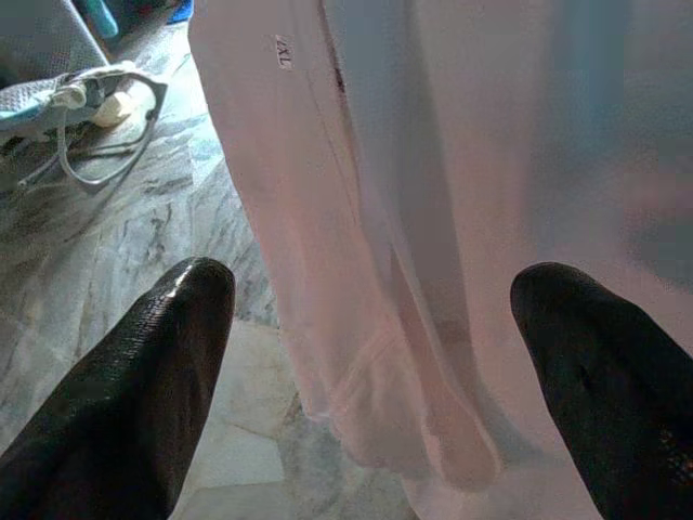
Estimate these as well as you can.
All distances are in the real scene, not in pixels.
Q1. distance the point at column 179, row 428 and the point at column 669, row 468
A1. The straight-line distance between the point at column 179, row 428 and the point at column 669, row 468 is 69mm.

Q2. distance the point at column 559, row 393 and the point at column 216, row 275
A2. The straight-line distance between the point at column 559, row 393 and the point at column 216, row 275 is 70mm.

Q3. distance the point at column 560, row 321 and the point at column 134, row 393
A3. The straight-line distance between the point at column 560, row 321 and the point at column 134, row 393 is 70mm.

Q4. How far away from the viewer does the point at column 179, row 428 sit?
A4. The depth of the point at column 179, row 428 is 69mm.

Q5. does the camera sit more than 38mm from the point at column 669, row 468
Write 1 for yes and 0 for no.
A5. 1

